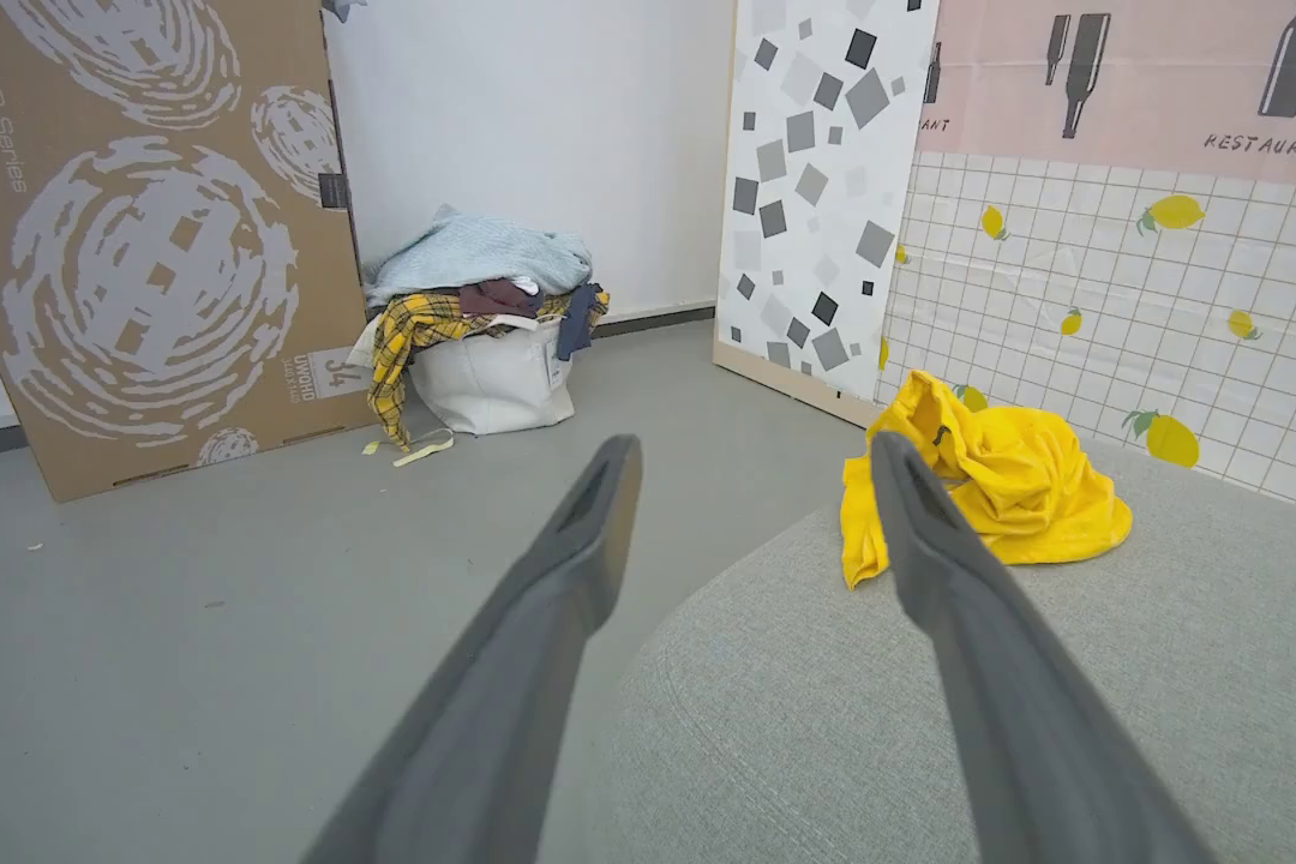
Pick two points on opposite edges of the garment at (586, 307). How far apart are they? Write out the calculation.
True span: about 15.5 cm
Edges: (574, 350), (593, 283)
Span in the image = sqrt((593 - 574)^2 + (350 - 283)^2) = 70 px
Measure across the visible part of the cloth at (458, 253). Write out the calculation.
True span: about 39.4 cm
Edges: (389, 258), (584, 246)
Span in the image = sqrt((584 - 389)^2 + (258 - 246)^2) = 195 px
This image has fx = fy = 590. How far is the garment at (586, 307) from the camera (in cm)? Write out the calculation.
Depth = focal length * true span / span in the image = 590 * 15.5 / 70 = 130.6 cm
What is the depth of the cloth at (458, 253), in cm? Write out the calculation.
Depth = focal length * true span / span in the image = 590 * 39.4 / 195 = 119.2 cm
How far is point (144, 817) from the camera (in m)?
0.529
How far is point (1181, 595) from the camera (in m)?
0.348
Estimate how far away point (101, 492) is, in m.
0.988
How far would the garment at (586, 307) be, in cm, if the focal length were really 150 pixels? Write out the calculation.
Depth = focal length * true span / span in the image = 150 * 15.5 / 70 = 33.2 cm
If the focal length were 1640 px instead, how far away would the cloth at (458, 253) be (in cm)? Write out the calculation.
Depth = focal length * true span / span in the image = 1640 * 39.4 / 195 = 331.4 cm
